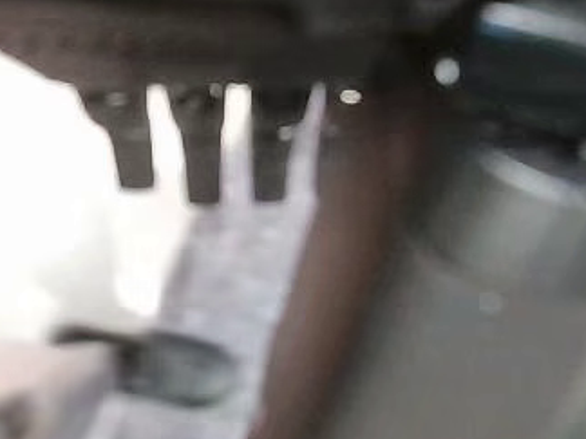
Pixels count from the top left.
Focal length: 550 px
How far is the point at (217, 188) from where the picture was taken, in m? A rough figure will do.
about 0.16 m

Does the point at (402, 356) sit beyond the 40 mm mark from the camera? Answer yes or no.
yes

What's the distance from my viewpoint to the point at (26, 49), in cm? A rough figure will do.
about 6 cm

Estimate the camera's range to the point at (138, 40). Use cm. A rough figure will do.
about 6 cm

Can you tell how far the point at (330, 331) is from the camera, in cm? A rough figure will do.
about 7 cm

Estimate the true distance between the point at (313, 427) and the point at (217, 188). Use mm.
about 102 mm

